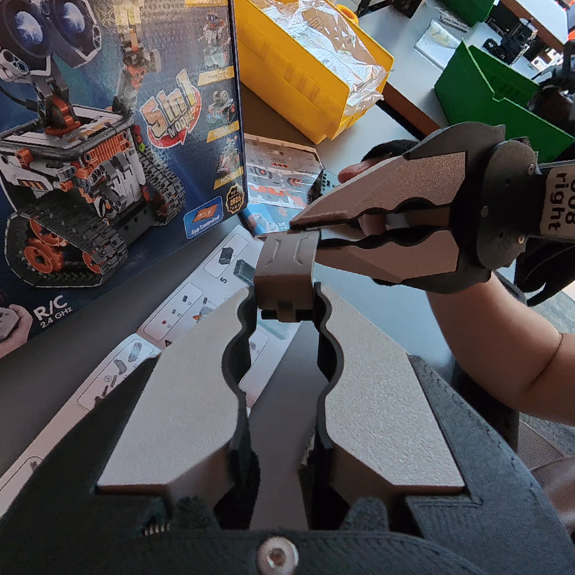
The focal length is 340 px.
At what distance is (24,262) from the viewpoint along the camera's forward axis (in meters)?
0.224

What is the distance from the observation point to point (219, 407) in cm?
7.7

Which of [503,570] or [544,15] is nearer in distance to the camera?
[503,570]

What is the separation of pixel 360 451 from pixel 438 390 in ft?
0.091

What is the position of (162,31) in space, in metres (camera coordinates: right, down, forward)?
(-0.087, -0.174, 0.256)

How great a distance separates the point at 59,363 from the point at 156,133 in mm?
194

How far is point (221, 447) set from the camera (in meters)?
0.067

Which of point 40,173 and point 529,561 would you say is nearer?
point 529,561

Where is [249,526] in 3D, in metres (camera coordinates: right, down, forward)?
(-0.031, 0.192, 0.256)

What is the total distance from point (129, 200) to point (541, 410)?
1.523 ft

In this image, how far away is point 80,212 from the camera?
0.244 metres

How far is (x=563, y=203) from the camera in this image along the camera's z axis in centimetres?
20.0

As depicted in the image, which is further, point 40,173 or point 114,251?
point 114,251

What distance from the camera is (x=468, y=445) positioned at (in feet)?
0.221

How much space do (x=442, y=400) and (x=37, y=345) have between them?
29.9 centimetres

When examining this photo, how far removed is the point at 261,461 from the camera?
0.288 meters

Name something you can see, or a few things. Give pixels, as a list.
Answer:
- leaflet [162, 335]

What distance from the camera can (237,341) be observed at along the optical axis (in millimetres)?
100
